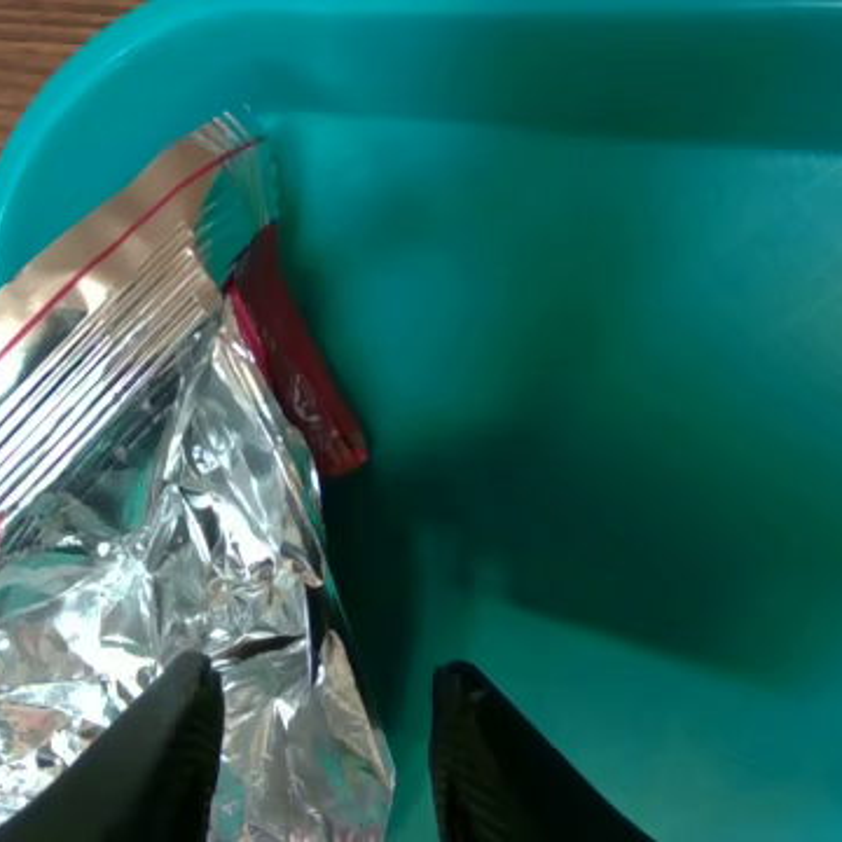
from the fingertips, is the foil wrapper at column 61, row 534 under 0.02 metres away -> No.
